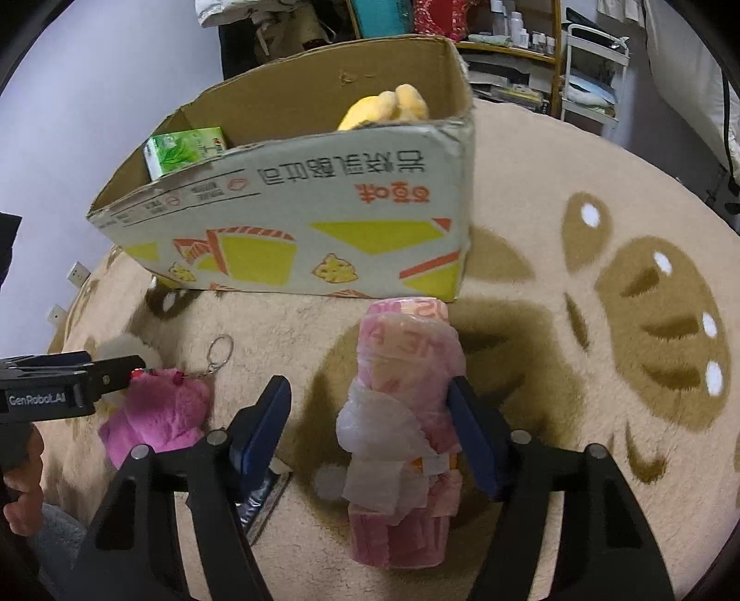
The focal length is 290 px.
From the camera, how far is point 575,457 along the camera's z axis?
0.06m

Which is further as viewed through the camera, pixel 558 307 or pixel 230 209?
pixel 558 307

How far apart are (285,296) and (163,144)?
164mm

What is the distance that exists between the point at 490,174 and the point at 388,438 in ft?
0.71

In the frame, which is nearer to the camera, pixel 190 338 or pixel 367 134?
pixel 367 134

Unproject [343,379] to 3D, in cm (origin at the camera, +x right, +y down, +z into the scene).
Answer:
(-1.4, 3.9, 15.2)

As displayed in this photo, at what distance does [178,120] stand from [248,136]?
78mm

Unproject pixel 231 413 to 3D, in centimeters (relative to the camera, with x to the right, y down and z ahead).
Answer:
(-8.5, 6.5, 15.2)

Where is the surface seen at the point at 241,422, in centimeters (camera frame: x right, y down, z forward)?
(-4.0, 3.6, 7.9)

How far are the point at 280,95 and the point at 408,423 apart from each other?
0.801 feet

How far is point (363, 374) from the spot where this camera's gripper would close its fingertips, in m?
0.007

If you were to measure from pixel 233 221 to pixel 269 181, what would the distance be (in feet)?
0.12

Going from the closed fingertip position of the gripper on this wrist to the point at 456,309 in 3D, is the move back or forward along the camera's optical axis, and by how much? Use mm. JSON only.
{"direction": "forward", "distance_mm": 28}

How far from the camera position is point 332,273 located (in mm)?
149

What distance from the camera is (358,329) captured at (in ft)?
0.54

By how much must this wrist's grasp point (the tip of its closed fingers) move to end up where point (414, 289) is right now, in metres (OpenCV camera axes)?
(0.023, -0.046, 0.021)

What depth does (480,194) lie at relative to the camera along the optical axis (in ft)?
0.65

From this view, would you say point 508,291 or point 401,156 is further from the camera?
point 508,291

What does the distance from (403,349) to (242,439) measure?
0.263ft

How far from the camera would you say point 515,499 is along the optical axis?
51mm

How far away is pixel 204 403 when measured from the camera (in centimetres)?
14.7

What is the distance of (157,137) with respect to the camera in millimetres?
149

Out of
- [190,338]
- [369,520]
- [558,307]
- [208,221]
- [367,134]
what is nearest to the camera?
[367,134]

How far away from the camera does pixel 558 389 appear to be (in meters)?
0.12

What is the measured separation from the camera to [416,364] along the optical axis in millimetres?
123

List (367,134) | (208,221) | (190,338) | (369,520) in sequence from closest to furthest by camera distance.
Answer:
(367,134), (369,520), (208,221), (190,338)

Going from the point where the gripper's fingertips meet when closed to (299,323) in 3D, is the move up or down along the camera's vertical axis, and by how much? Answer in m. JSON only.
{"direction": "up", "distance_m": 0.027}
